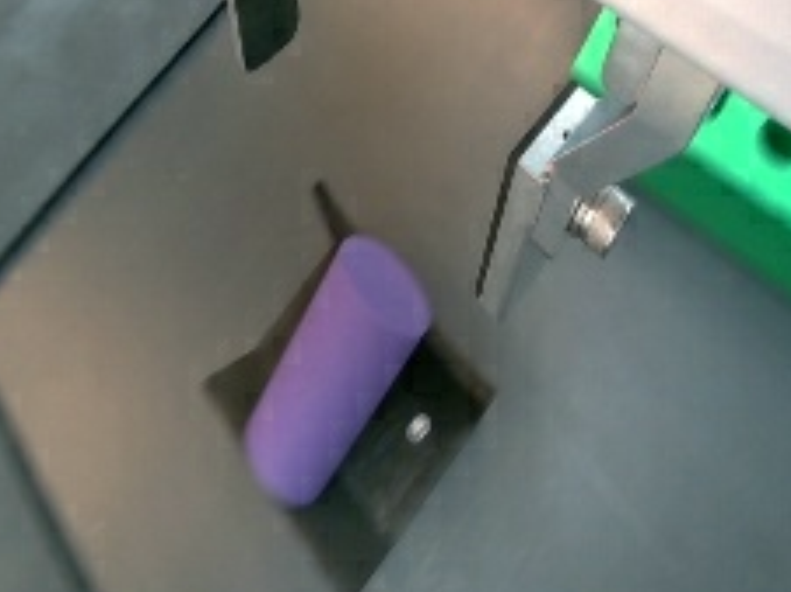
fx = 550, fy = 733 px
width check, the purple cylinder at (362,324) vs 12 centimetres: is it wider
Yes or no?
no
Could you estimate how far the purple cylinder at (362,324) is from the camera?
23.7 centimetres
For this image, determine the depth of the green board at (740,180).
27.8 centimetres
